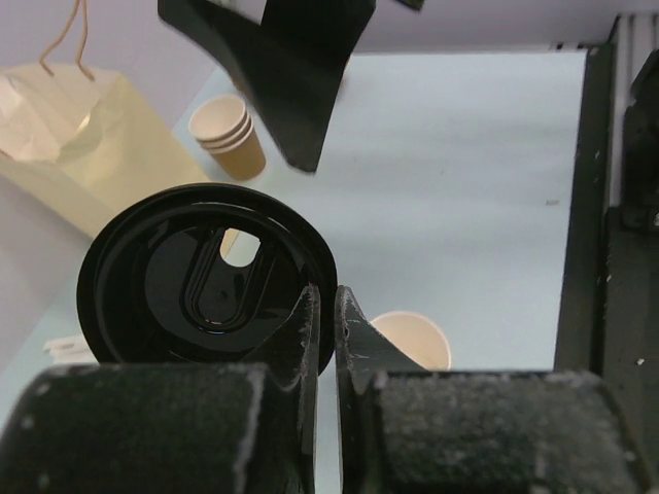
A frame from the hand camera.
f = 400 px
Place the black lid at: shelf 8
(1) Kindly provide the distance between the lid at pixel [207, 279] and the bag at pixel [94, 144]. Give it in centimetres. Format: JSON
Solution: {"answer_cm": 30.2}
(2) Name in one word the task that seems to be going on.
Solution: Grasping
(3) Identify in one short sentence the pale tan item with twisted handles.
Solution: It is a paper bag.
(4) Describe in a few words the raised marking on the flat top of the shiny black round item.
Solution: A raised, elongated rounded outline
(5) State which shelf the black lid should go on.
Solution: Shelf 8
